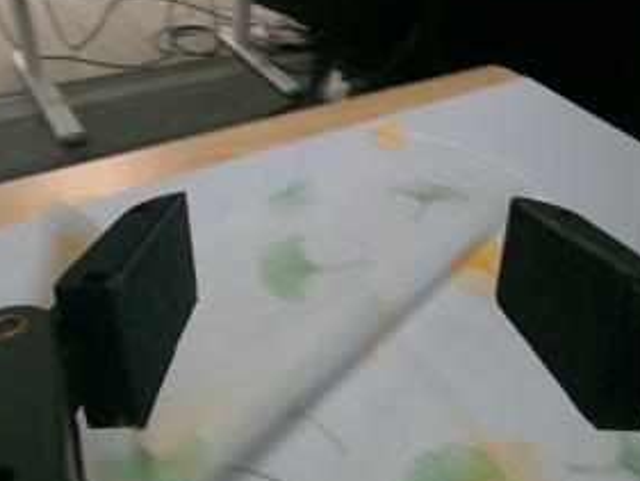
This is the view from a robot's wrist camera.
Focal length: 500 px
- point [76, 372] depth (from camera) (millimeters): 75
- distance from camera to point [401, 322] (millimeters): 295
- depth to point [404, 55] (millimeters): 1067
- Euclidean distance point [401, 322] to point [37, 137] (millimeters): 1373
